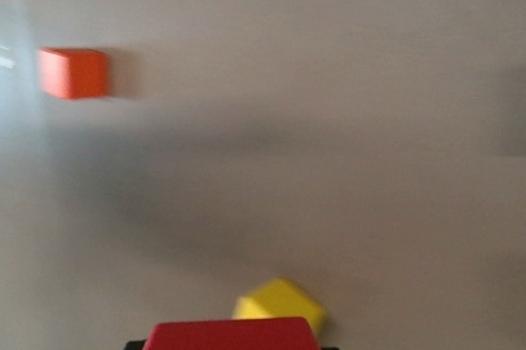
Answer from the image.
Determine the physical width of the red block at pixel (71,71). 5.2 cm
What's the span of the red block at pixel (71,71) along its longest direction? 7.4 cm
Camera distance of the red block at pixel (71,71)? 52.2 cm
